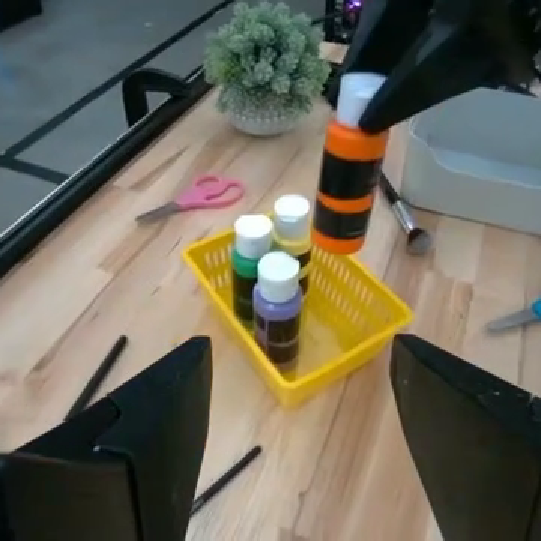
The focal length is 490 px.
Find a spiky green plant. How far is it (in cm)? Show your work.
Location: (269, 69)
Edges: (206, 54), (321, 59)
Size in the image = √((321 − 206)² + (59 − 54)²) = 115 px
Actual size ≈ 12.9 cm
Distance = focal length × actual size ÷ size in the image = 490 × 12.9 ÷ 115 = 55.0 cm
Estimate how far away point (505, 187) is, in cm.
45.9
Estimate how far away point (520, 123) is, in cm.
53.8
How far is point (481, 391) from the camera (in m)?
0.077
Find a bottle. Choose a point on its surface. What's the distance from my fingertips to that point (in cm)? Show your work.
Where the fingertips would meet: pixel (309, 360), depth ≈ 11.0 cm
Bottle: pixel (353, 155), depth ≈ 25.0 cm
Forward = object depth − fingertip depth = 25.0 − 11.0 = 14.0 cm
Right of the fingertips ≈ 3.6 cm
Down from the fingertips ≈ -8.1 cm
Total distance = √(forward² + right² + down²) = √(14.0² + 3.6² + (-8.1)²) = 16.6 cm
